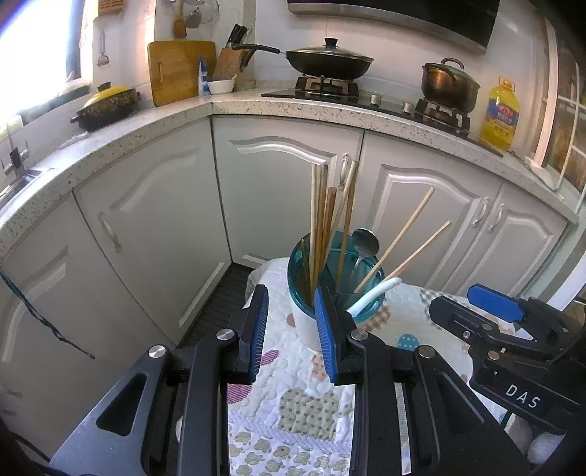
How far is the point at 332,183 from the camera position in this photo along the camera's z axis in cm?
62.5

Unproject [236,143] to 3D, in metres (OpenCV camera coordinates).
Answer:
(-0.166, -0.295, 0.638)

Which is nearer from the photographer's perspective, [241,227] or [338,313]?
[338,313]

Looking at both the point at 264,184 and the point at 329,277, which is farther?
the point at 264,184

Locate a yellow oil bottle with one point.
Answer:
(501, 114)

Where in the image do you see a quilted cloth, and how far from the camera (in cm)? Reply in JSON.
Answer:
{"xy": [293, 403], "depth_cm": 24.5}

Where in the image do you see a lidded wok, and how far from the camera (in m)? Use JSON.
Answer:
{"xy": [330, 62], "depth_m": 0.559}

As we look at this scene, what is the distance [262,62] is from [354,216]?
36.62 inches

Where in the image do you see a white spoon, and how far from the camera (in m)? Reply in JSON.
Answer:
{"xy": [374, 293], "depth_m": 0.242}

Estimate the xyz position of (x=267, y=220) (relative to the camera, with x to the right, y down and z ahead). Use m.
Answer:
(-0.078, -0.066, 0.802)

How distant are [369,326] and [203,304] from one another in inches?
28.48

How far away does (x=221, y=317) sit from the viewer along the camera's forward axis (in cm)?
84.9

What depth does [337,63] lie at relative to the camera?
22.00 inches

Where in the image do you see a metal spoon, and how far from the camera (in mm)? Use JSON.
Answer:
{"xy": [365, 242], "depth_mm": 275}

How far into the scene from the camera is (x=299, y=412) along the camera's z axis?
0.23m

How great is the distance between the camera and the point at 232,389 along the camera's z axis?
0.25 metres

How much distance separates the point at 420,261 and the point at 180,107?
91.5cm

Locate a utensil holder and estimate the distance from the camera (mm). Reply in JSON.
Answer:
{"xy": [304, 326], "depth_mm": 264}

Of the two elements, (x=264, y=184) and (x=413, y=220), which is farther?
(x=264, y=184)

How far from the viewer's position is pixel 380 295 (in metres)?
0.25

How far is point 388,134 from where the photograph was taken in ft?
1.58

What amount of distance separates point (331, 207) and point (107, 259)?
479 mm

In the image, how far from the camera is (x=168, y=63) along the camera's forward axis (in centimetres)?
56.9
